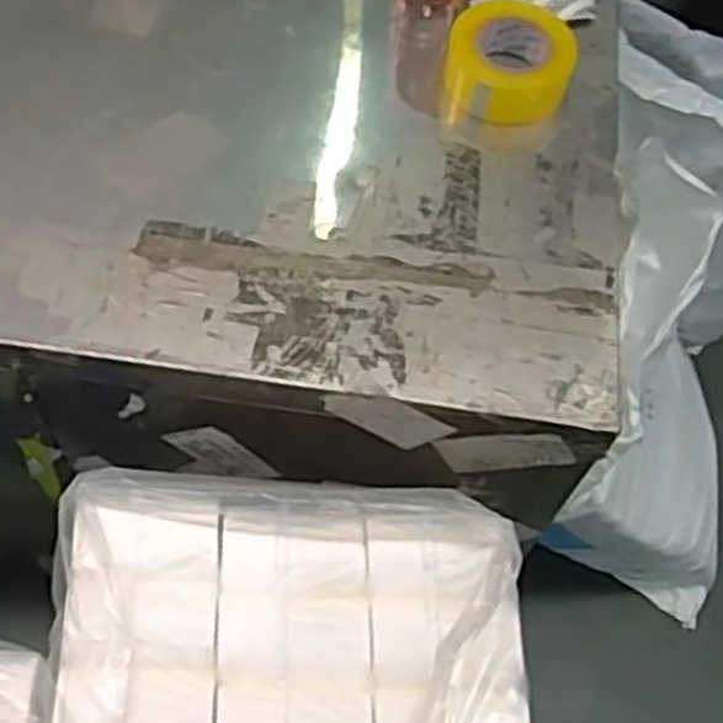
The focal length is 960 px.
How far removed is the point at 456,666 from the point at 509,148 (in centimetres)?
53.0

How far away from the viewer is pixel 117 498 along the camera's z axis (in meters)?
0.821

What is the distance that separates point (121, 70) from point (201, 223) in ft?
0.750

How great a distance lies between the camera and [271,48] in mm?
1078

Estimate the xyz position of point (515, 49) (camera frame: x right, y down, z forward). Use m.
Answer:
(0.164, -0.332, 1.032)

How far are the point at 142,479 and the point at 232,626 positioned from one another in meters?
0.147

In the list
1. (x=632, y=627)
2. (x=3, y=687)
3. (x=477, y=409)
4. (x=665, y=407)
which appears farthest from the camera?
(x=632, y=627)

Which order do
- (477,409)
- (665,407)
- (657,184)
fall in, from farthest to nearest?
(665,407)
(657,184)
(477,409)

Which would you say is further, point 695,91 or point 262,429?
point 695,91

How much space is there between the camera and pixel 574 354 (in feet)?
2.961

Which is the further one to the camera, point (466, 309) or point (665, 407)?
point (665, 407)

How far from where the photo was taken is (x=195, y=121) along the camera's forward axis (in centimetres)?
101.8

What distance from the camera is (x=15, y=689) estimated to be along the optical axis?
73.9 cm

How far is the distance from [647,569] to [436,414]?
772 millimetres

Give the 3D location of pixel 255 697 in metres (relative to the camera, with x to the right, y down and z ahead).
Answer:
(-0.085, 0.271, 0.769)

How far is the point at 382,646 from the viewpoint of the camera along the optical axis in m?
0.798

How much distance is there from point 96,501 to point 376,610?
0.841 ft

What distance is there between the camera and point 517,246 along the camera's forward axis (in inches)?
37.79

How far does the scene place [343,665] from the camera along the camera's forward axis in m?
0.789

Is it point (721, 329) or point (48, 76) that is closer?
point (48, 76)

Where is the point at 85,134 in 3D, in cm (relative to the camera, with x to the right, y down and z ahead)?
(-28.5, -23.4, 98.2)

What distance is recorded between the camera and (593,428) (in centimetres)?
87.0

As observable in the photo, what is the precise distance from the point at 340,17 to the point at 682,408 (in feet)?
2.608
